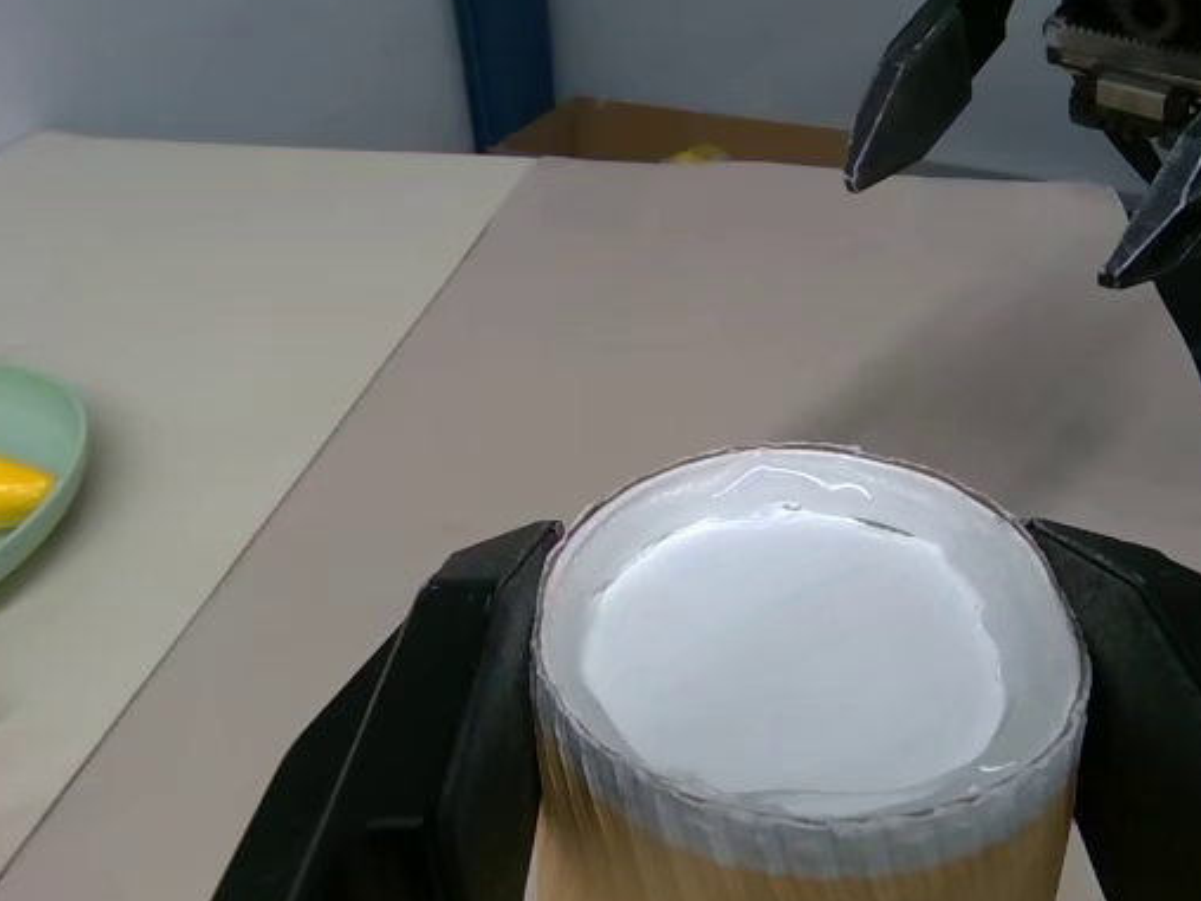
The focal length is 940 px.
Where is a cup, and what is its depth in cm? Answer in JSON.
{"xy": [814, 668], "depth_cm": 8.2}
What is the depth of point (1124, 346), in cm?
46.3
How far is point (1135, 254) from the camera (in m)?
0.156
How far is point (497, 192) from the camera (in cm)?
62.2
